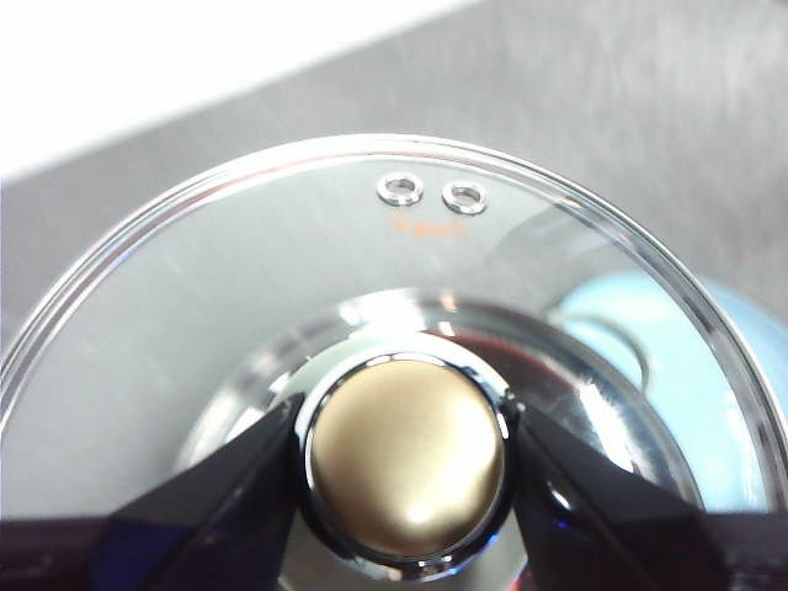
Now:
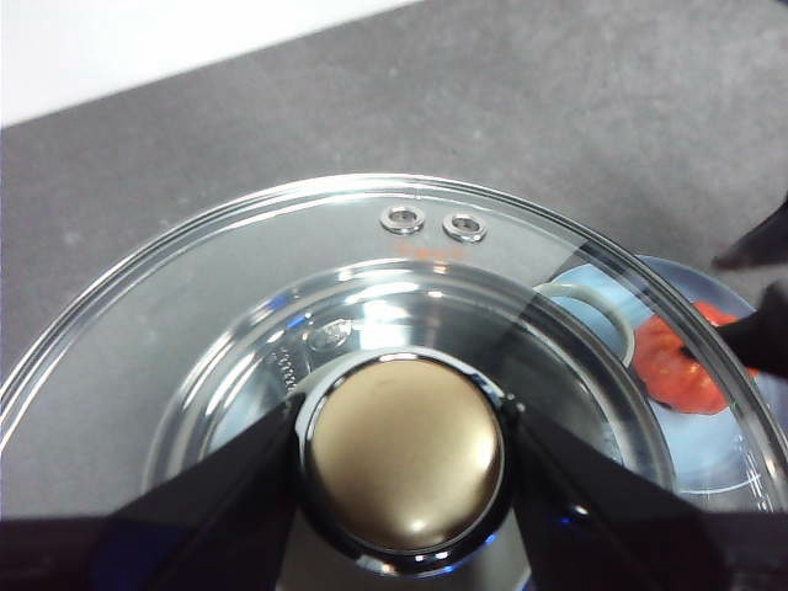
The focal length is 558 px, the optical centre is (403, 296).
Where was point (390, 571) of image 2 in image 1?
moved
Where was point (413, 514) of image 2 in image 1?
moved
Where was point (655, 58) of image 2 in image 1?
[657, 65]
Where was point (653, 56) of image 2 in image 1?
[654, 62]
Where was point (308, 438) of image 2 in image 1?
moved
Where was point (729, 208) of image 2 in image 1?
[743, 213]
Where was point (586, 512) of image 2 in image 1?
on the gripper
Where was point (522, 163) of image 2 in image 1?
hidden
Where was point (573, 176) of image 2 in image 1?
hidden
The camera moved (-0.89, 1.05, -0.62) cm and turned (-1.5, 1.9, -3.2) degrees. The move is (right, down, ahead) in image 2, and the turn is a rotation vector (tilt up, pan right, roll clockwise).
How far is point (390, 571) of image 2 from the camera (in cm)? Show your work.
In image 1: it moved, so can't triangulate
Estimated depth ≈ 9.5 cm
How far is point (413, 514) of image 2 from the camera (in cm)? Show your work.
In image 1: it moved, so can't triangulate
Estimated depth ≈ 9.7 cm
